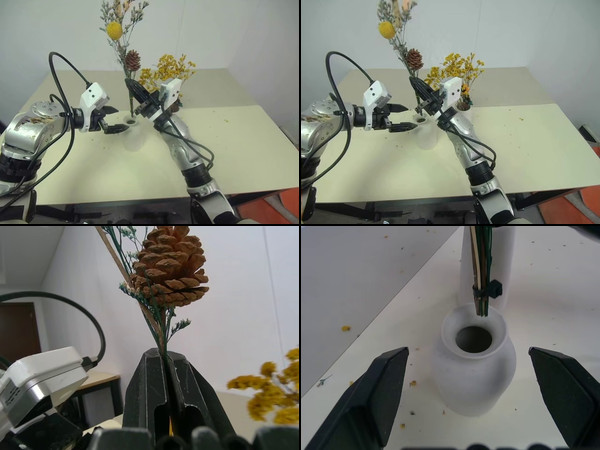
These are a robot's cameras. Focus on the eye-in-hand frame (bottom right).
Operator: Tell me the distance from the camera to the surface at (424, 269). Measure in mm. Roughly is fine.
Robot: 356 millimeters
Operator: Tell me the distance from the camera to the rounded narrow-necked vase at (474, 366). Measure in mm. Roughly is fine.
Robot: 116 millimeters
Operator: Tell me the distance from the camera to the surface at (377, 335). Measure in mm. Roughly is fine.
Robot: 284 millimeters
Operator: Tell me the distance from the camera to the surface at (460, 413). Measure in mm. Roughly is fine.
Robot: 207 millimeters
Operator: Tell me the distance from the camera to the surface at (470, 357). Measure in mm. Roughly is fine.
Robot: 105 millimeters
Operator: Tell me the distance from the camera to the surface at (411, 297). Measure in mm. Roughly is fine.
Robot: 321 millimeters
